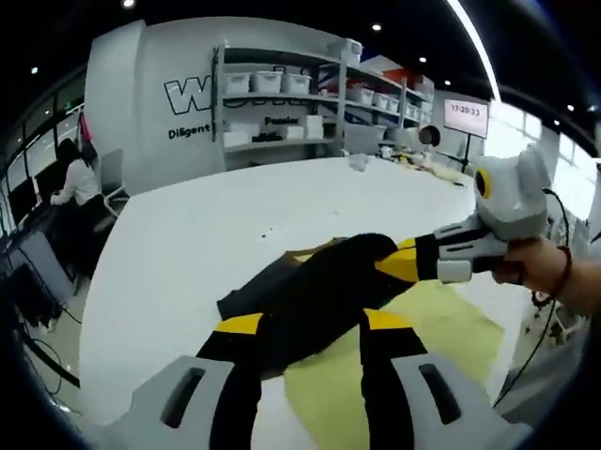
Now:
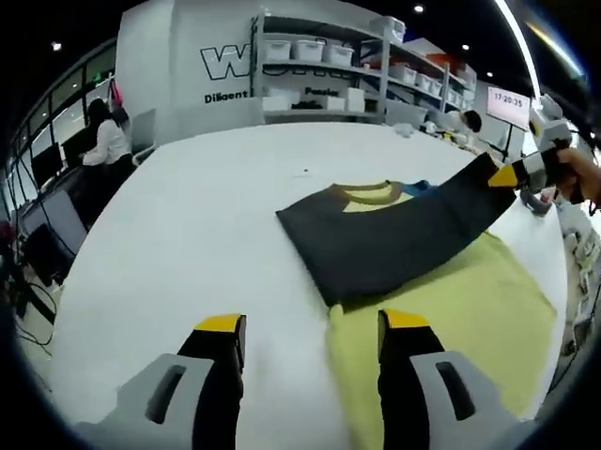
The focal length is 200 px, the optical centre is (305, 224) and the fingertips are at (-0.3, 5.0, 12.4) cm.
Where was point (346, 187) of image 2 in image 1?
[298, 252]
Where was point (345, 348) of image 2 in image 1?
[305, 398]
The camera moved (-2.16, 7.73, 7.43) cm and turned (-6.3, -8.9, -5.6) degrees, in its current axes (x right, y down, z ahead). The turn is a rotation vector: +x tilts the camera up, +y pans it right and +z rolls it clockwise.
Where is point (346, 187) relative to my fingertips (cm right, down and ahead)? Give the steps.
In image 1: (298, 252)
Lens distortion: small
Without the rotation = (298, 252) rotated by (6.3, 8.9, 5.6) degrees = (327, 231)
Disparity in y = 231 - 187 = 44 px
Pixels from centre = 231 - 224 = 7 px
Depth = (focal length * move down - pixels from centre * move ahead) / disparity = (200 * 7.73 - 7 * 7.43) / 44 = (1546 - 52.01) / 44 = 1493.99 / 44 = 34.0 cm
Right of the camera ~ 7.4 cm
Down from the camera ~ -6.6 cm
From the fingertips = (right, down, depth) - fingertips = (7.4, -6.6, 34.0) - (-0.3, 5.0, 12.4) = (7.7, -11.6, 21.6) cm
Is that point where the fingertips would close? no
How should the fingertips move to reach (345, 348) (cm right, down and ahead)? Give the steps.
In image 1: (305, 398)
Lens distortion: too large to triangulate
Depth by eye ~ 13.1 cm
Right of the camera ~ 3.1 cm
Down from the camera ~ 9.6 cm
From the fingertips = (right, down, depth) - fingertips = (3.1, 9.6, 13.1) - (-0.3, 5.0, 12.4) = (3.4, 4.6, 0.7) cm
Is that point where the fingertips would close? no
